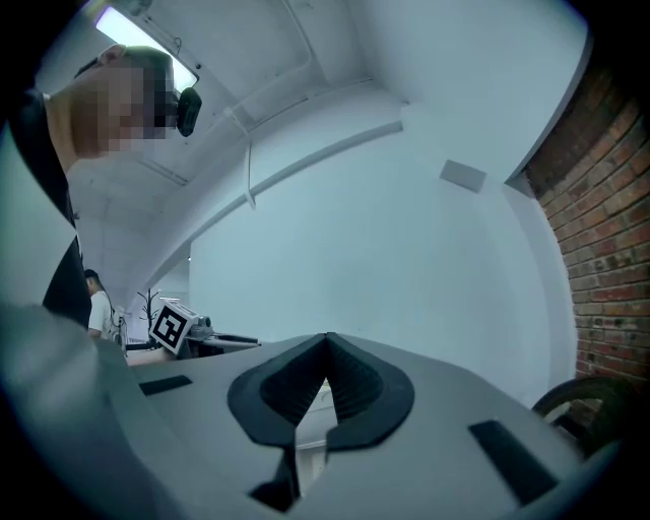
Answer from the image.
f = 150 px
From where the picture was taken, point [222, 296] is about 104.3 centimeters away.
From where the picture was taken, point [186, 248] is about 149.2 centimeters away.
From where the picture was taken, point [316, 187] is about 94.6 centimeters away.
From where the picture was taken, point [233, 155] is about 140.8 centimeters away.
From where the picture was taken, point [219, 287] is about 107.4 centimeters away.
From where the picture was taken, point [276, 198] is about 104.6 centimeters away.
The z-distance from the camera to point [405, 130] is 81.7 centimeters.
